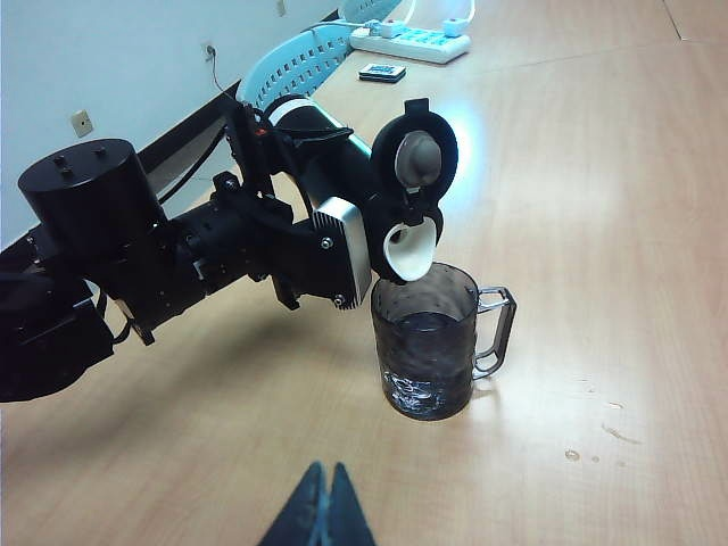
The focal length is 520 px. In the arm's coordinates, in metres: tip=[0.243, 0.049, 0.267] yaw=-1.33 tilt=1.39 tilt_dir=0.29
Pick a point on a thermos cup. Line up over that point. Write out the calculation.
Thermos cup: at (340, 172)
Going straight down, the gripper lands: below the image
Offset right in the image ≈ -0.022 m
Offset up in the image ≈ 0.260 m
Image right, in the arm's axes = (cos(yaw), sin(yaw)) = (cos(-1.33), sin(-1.33)) = (0.238, -0.971)
Image up, in the arm's axes = (-sin(yaw), cos(yaw)) = (0.971, 0.238)
Move = offset right × image right + offset up × image up = -0.022 × (0.238, -0.971) + 0.260 × (0.971, 0.238) = (0.247, 0.083) m
Goal = tip + move = (0.243, 0.049) + (0.247, 0.083) = (0.490, 0.132) m
Length of the move = √(0.247² + 0.083²) = 0.261 m
Lined up already (within 0.02 m)? 0.261 ≥ 0.02, so no
